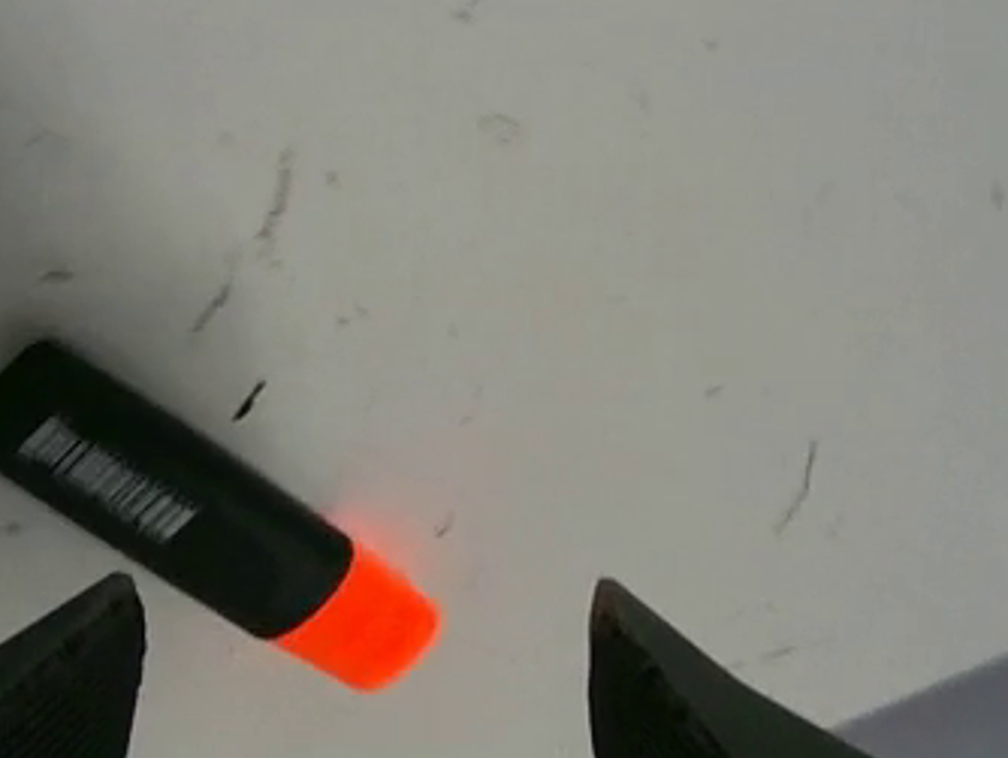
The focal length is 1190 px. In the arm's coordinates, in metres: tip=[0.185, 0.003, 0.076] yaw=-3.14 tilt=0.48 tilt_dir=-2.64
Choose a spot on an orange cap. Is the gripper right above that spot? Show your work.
Orange cap: pixel (372, 626)
Where the gripper would land: (206, 340)
Offset right in the image ≈ 0.025 m
Offset up in the image ≈ -0.067 m
Image right, in the arm's axes = (cos(yaw), sin(yaw)) = (cos(-3.14), sin(-3.14)) = (-1.000, -0.002)
Image up, in the arm's axes = (-sin(yaw), cos(yaw)) = (0.002, -1.000)
Move = offset right × image right + offset up × image up = 0.025 × (-1.000, -0.002) + (-0.067) × (0.002, -1.000) = (-0.025, 0.067) m
Target = tip + move = (0.185, 0.003) + (-0.025, 0.067) = (0.160, 0.070) m
Length of the move = √((-0.025)² + 0.067²) = 0.072 m
Lined up (within 0.02 m)? 0.072 ≥ 0.02, so no
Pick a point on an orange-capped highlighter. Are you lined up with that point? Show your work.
Orange-capped highlighter: pixel (119, 466)
Where the gripper would land: (206, 340)
Offset right in the image ≈ -0.019 m
Offset up in the image ≈ -0.014 m
Image right, in the arm's axes = (cos(yaw), sin(yaw)) = (cos(-3.14), sin(-3.14)) = (-1.000, -0.002)
Image up, in the arm's axes = (-sin(yaw), cos(yaw)) = (0.002, -1.000)
Move = offset right × image right + offset up × image up = -0.019 × (-1.000, -0.002) + (-0.014) × (0.002, -1.000) = (0.019, 0.014) m
Target = tip + move = (0.185, 0.003) + (0.019, 0.014) = (0.204, 0.017) m
Length of the move = √(0.019² + 0.014²) = 0.024 m
Lined up (within 0.02 m)? 0.024 ≥ 0.02, so no
